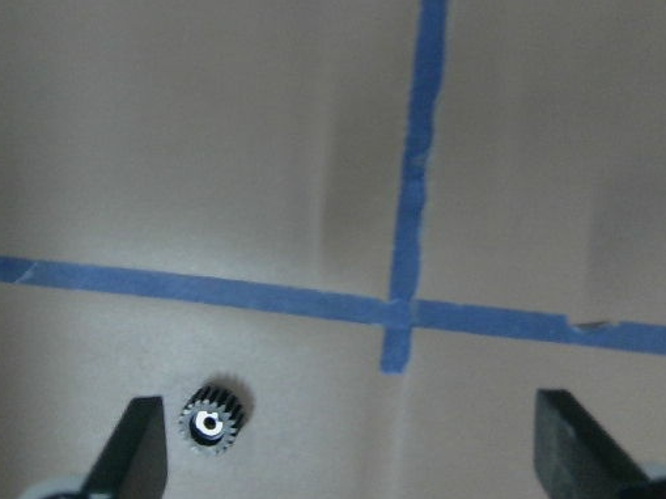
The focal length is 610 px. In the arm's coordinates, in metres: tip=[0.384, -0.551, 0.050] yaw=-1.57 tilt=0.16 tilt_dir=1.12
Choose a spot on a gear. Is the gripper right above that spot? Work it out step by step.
Gear: at (212, 413)
Going straight down, the gripper lands at: (358, 344)
Offset right in the picture ≈ -0.053 m
Offset up in the picture ≈ -0.026 m
Picture right, in the arm's axes = (cos(yaw), sin(yaw)) = (cos(-1.57), sin(-1.57)) = (0.001, -1.000)
Picture up, in the arm's axes = (-sin(yaw), cos(yaw)) = (1.000, 0.001)
Move = offset right × picture right + offset up × picture up = -0.053 × (0.001, -1.000) + (-0.026) × (1.000, 0.001) = (-0.026, 0.053) m
Target = tip + move = (0.384, -0.551) + (-0.026, 0.053) = (0.358, -0.498) m
Length of the move = √((-0.026)² + 0.053²) = 0.059 m
Lined up (within 0.02 m)? 0.059 ≥ 0.02, so no
